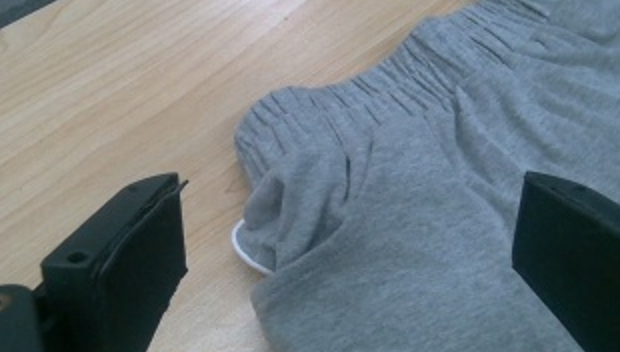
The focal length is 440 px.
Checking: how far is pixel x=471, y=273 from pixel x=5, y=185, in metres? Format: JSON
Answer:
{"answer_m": 0.224}
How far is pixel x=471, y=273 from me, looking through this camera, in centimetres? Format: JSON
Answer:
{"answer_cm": 17.6}
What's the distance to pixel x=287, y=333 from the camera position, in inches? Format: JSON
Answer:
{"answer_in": 6.0}
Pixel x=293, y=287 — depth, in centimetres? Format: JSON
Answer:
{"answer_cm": 15.9}
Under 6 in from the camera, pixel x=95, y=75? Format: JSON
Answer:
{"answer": false}
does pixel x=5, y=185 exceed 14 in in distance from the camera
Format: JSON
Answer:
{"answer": false}
